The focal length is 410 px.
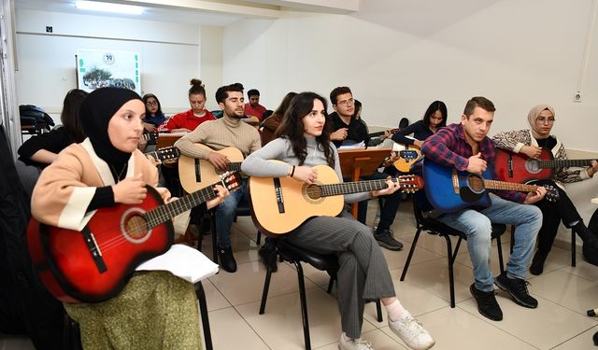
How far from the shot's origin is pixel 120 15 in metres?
8.64

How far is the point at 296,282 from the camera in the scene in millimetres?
2779

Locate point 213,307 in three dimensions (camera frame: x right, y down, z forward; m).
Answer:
(-0.49, 0.77, 2.38)

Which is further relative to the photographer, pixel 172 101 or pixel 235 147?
pixel 172 101

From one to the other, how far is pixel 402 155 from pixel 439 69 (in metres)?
2.28

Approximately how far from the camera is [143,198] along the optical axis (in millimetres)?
1495

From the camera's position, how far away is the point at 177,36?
9.52m

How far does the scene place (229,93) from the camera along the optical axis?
3121mm

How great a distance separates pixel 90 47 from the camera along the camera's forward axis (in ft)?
28.6

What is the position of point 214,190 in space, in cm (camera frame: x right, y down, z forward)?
(-37, 7, 179)

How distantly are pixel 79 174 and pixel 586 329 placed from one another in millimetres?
2691

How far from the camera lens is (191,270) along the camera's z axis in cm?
140

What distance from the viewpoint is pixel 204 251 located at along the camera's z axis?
3.28 meters

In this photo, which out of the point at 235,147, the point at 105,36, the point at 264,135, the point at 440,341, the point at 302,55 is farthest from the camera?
the point at 105,36

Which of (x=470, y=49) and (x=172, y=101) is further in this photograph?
(x=172, y=101)

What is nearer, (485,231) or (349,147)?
(485,231)

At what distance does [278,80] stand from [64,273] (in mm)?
6583

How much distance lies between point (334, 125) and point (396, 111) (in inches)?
76.4

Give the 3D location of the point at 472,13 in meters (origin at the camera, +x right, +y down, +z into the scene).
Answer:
(1.79, -1.67, 4.27)

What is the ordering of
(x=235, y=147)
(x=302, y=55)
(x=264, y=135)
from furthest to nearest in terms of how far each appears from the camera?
(x=302, y=55) → (x=264, y=135) → (x=235, y=147)

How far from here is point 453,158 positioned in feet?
8.04

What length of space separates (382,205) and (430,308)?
5.04 feet

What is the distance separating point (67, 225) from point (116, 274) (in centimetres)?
22
